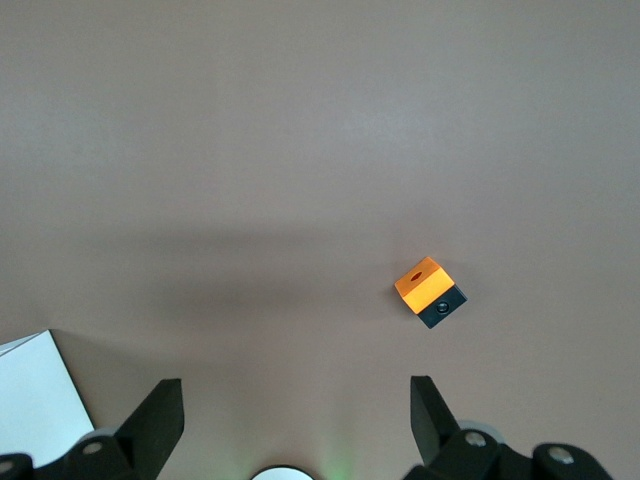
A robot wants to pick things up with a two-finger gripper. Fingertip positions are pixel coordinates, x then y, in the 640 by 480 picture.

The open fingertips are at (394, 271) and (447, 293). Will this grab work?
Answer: No

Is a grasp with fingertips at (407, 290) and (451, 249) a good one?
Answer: No

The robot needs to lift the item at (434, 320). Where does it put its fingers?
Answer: [[406, 310], [453, 273]]

